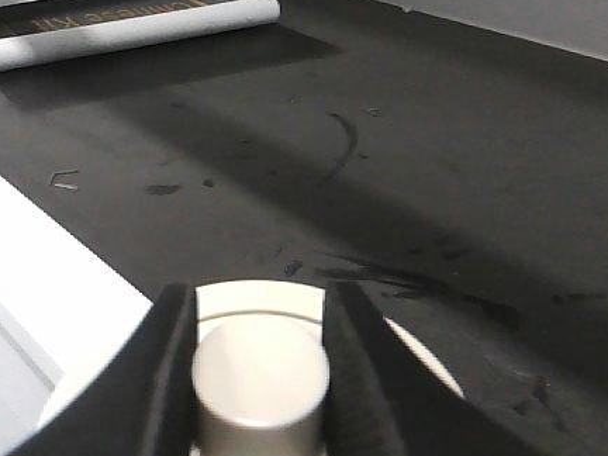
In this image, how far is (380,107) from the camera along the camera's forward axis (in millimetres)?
712

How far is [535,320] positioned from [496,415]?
8.9 centimetres

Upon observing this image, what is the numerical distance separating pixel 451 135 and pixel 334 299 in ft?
1.888

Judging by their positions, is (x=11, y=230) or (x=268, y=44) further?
(x=268, y=44)

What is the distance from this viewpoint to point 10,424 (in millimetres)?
458

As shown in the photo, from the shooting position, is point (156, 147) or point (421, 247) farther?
point (156, 147)

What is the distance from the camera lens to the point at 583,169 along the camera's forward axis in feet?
2.044

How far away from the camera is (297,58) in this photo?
829 mm

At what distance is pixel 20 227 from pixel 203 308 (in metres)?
0.332

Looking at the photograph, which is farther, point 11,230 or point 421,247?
point 421,247

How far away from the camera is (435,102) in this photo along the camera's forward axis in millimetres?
739

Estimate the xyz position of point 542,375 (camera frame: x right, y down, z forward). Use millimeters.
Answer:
(128, 79, 399)

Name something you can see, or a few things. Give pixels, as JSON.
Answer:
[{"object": "rolled paper sheet", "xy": [110, 23]}]

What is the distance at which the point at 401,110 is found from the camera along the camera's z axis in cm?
70.9

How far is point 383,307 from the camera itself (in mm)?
435

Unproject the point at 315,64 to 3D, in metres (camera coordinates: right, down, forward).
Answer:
(0.015, -0.196, 0.818)

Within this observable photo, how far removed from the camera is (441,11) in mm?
1037

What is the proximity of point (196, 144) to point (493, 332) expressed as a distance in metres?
0.304
